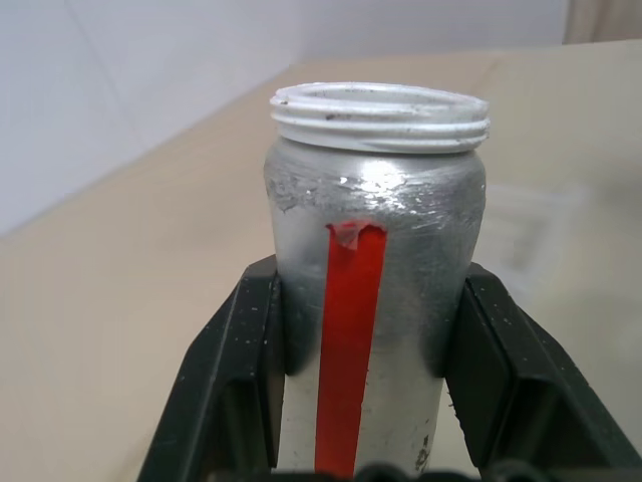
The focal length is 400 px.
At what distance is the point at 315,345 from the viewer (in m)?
0.077

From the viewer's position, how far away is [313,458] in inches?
3.51

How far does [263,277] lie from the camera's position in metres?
0.079

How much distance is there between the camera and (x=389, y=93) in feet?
0.206

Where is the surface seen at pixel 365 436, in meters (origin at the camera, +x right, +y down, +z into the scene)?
(0.009, 0.040, 0.082)

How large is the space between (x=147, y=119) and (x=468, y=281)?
23.70 inches

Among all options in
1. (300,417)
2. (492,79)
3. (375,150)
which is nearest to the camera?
(375,150)

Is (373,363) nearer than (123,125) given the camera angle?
Yes

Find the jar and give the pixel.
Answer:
[373,252]

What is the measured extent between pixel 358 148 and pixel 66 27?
1.893 ft

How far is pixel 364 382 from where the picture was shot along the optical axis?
0.247 feet

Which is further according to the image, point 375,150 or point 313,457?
point 313,457

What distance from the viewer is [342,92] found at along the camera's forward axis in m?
0.065

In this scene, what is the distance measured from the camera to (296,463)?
0.093 meters

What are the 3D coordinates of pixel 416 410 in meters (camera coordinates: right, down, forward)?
(0.020, 0.035, 0.082)

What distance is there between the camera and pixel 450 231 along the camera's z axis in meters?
0.066

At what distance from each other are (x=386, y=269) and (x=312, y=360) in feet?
0.087

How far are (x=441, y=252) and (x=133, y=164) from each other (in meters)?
0.585
